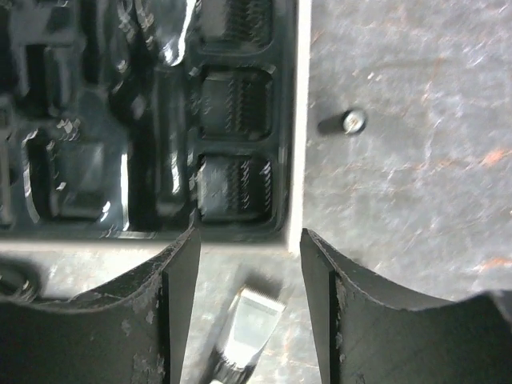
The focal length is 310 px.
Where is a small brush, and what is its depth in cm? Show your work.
Pixel: (254, 314)
Opposite edges: (221, 331), (262, 350)
Apparent span = sqrt((262 - 221)**2 + (350 - 331)**2) = 45 px
Real span ~ 4.0 cm
Distance from the camera = focal length * real span / apparent span = 310 * 4.0 / 45 = 27.6 cm
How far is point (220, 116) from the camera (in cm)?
22.1
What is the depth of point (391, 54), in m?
0.265
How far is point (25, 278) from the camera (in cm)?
27.4
